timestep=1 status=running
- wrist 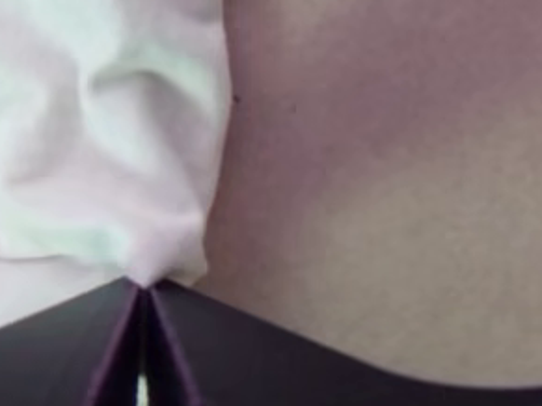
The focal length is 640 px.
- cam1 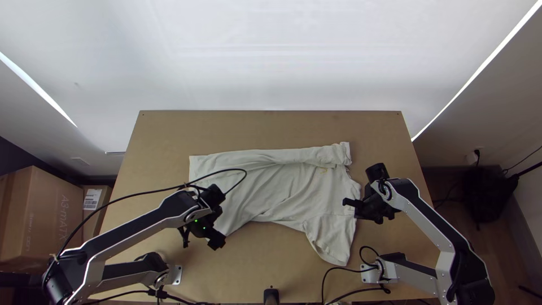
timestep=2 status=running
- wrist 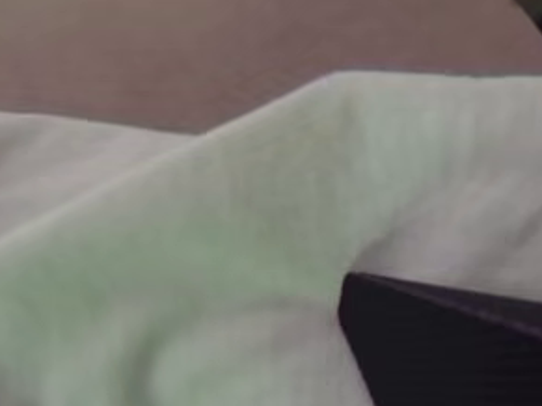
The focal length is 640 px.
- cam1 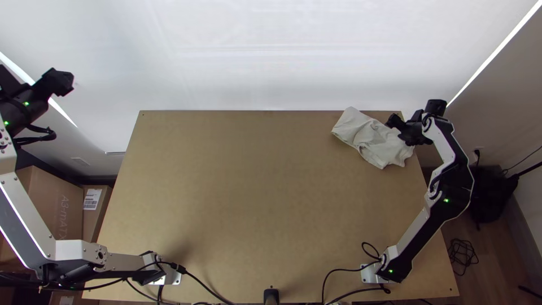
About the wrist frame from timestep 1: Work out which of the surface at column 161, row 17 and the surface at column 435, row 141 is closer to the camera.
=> Looks like the surface at column 161, row 17.
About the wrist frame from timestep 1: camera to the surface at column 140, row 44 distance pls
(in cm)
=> The depth is 10.4 cm.
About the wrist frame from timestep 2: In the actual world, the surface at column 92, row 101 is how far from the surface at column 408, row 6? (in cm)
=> 10.2 cm or so.
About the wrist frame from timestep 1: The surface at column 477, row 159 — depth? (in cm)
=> Maybe 12.8 cm.
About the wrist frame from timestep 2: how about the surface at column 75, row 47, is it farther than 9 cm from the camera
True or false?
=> true
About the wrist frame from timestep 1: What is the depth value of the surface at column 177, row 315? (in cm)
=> Approximately 8.2 cm.
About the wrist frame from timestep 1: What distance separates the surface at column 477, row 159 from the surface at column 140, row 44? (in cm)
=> That's roughly 7.2 cm.
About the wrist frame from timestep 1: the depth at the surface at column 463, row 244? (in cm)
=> 13.5 cm.
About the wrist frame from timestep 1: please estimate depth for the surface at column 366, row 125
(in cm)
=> Depth: 12.4 cm.
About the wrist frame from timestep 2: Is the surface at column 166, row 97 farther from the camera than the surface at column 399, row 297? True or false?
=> true
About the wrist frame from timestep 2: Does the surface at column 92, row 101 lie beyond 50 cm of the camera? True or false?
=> false
